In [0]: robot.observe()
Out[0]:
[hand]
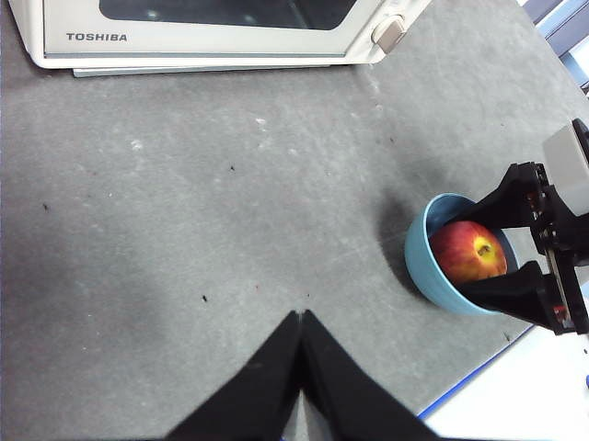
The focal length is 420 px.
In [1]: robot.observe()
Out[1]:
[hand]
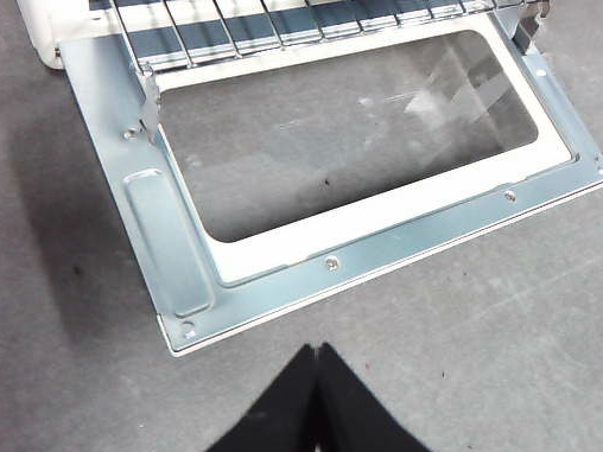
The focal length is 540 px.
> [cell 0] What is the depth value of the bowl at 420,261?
around 36.9 centimeters
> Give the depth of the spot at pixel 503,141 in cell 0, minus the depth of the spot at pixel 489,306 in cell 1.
29.3 centimeters
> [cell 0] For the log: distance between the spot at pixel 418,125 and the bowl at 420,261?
around 24.0 centimeters
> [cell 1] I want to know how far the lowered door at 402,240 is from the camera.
around 28.7 centimeters
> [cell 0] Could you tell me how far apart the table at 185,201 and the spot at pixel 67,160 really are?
around 8.8 centimeters
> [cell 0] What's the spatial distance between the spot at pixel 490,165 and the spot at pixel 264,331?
around 42.0 centimeters
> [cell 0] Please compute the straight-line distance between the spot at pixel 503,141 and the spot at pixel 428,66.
around 15.9 centimeters
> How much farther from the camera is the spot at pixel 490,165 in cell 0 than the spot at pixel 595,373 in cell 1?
24.4 centimeters
